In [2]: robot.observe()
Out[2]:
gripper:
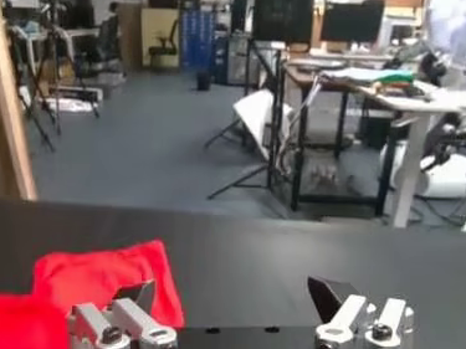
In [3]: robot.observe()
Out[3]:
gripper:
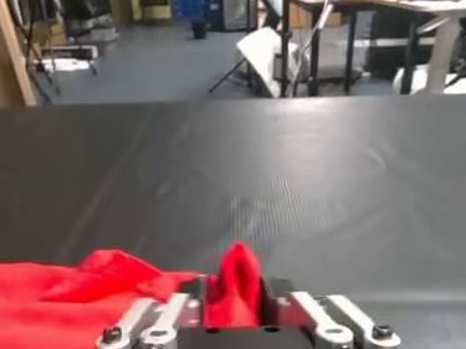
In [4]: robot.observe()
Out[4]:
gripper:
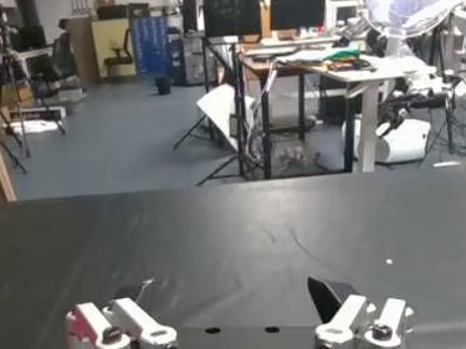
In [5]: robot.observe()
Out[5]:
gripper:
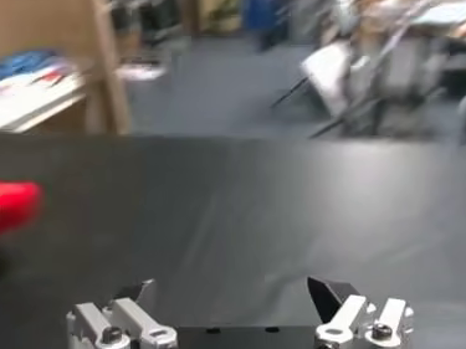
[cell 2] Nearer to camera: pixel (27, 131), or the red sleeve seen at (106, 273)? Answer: red sleeve seen at (106, 273)
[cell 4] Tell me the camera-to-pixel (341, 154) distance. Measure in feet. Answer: 10
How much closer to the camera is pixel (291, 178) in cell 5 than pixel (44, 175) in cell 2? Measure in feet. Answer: 7
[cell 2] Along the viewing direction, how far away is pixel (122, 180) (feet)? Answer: 9
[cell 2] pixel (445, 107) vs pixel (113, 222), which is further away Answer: pixel (445, 107)
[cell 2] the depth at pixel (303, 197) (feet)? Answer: 8
